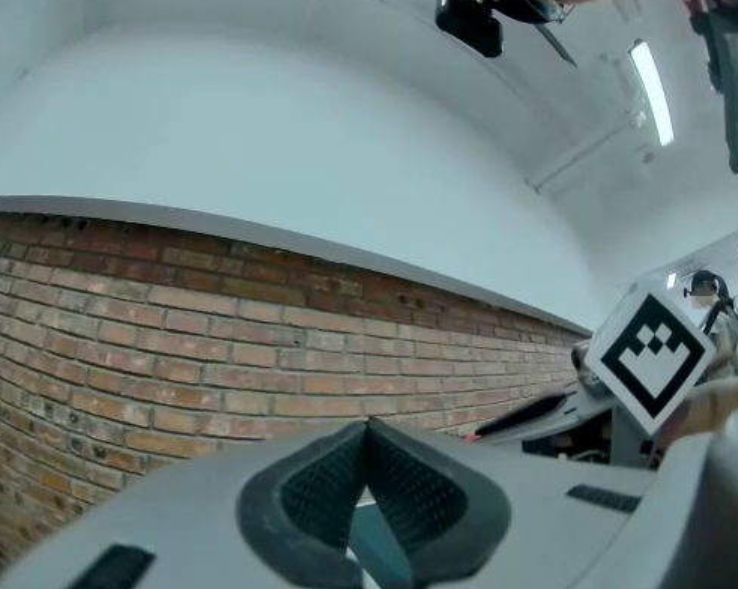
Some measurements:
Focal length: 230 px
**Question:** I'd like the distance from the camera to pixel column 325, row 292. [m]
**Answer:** 0.649 m

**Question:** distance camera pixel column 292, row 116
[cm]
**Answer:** 67.2 cm

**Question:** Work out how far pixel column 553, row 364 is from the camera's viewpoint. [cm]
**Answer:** 116.2 cm

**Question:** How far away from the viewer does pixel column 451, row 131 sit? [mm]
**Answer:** 1312 mm

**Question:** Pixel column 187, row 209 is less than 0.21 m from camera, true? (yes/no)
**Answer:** no

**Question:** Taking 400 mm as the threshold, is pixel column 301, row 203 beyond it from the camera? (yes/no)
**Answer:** yes

